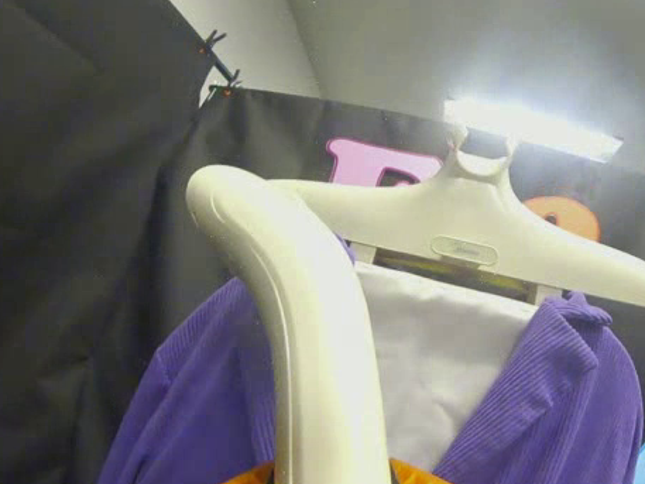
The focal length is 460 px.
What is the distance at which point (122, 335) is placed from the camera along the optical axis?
751mm

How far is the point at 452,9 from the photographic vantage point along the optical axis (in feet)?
6.891

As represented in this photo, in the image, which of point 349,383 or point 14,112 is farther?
point 14,112

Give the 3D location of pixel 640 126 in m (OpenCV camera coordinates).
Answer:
(1.891, -0.826, 2.224)

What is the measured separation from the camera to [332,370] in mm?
114

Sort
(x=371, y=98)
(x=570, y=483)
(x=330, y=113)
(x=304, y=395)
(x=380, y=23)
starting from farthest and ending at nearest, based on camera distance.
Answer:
(x=371, y=98), (x=380, y=23), (x=330, y=113), (x=570, y=483), (x=304, y=395)

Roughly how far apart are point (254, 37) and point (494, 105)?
151.3 centimetres

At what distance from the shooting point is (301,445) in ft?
0.334

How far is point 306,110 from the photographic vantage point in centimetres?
103.5

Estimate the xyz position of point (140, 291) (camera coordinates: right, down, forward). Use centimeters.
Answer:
(-33.3, 10.0, 79.6)

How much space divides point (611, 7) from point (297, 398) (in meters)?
2.487

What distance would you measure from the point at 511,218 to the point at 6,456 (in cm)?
80.2

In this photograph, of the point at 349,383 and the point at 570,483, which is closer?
the point at 349,383

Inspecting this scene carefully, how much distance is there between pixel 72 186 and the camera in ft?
2.398

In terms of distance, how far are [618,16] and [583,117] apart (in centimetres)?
85.8

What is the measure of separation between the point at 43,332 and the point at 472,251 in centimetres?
68.6

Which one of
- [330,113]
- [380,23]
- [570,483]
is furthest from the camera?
[380,23]

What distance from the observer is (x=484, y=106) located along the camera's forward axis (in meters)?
2.629

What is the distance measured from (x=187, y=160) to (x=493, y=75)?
2.148 m

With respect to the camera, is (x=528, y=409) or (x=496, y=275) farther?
(x=496, y=275)

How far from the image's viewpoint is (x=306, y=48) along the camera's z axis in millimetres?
2758

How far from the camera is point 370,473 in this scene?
0.317 ft

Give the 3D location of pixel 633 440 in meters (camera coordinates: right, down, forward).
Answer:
(0.192, 0.138, 0.212)
